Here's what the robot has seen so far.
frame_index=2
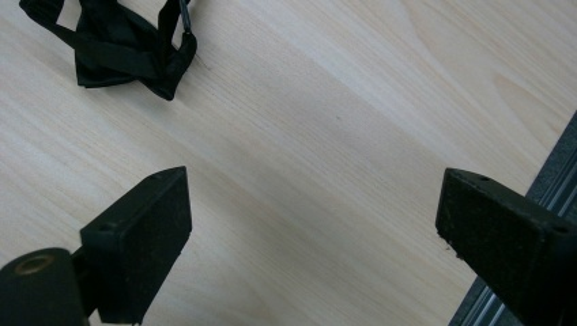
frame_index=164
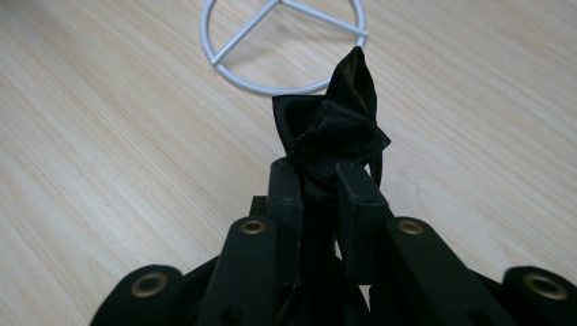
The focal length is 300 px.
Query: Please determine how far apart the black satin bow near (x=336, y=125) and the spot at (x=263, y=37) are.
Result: 18 centimeters.
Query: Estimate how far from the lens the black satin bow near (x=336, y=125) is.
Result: 10 centimeters.
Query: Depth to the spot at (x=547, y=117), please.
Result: 22 centimeters.
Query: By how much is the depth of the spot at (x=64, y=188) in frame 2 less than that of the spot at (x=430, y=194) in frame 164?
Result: 6 centimeters.
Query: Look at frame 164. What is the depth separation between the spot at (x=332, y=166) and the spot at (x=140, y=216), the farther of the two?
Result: 11 centimeters.
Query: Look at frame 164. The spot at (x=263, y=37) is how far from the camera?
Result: 24 centimeters.
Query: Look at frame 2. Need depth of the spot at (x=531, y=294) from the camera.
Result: 6 centimeters.
